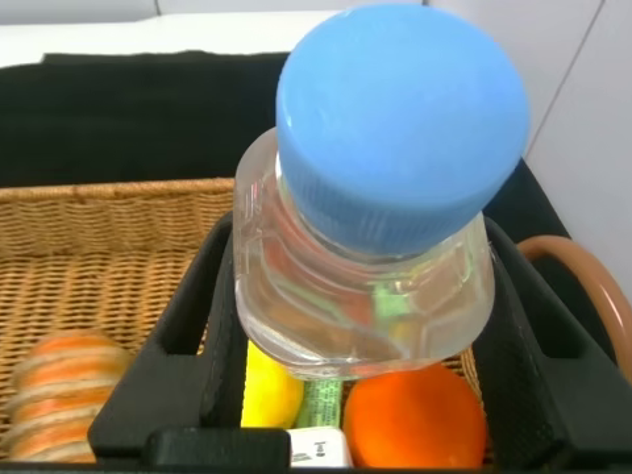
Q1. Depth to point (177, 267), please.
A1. Approx. 34.5 cm.

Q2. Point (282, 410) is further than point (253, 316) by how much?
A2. Approx. 12.1 cm.

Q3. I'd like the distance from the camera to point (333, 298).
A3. Approx. 9.5 cm.

